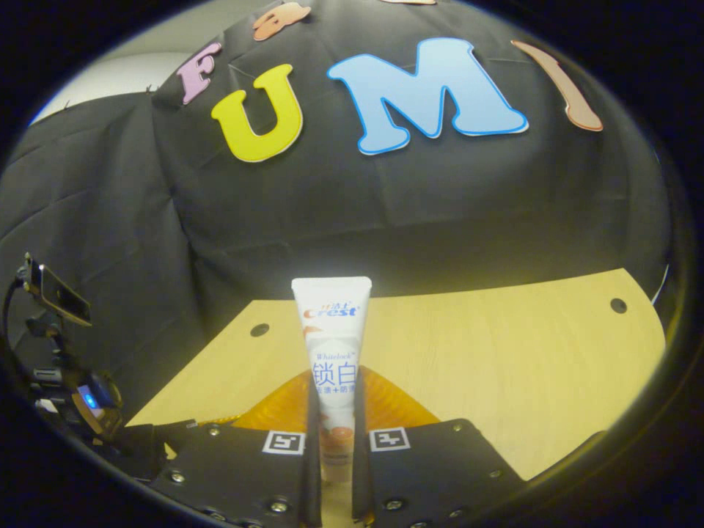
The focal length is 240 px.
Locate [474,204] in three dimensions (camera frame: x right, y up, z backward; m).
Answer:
(0.250, 0.136, -0.421)

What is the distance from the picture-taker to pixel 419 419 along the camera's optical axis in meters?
0.077

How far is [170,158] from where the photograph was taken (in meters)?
0.650

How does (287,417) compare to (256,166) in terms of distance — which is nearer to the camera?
(287,417)

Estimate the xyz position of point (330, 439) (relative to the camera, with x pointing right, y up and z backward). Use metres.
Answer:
(-0.011, -0.127, -0.111)

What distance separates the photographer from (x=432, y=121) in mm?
368

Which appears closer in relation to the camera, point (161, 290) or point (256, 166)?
point (256, 166)

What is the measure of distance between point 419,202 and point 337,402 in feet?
1.493

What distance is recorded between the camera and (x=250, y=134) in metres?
0.528

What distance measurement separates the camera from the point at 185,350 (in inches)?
28.98

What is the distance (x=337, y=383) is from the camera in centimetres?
11.4

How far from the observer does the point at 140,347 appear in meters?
0.575

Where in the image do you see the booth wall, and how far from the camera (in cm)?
(377, 213), 52.2 cm

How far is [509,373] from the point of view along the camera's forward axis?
0.264 meters

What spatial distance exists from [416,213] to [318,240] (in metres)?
0.266

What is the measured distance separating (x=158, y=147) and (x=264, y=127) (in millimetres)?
635

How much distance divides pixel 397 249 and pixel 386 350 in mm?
262

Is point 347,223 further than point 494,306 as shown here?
Yes
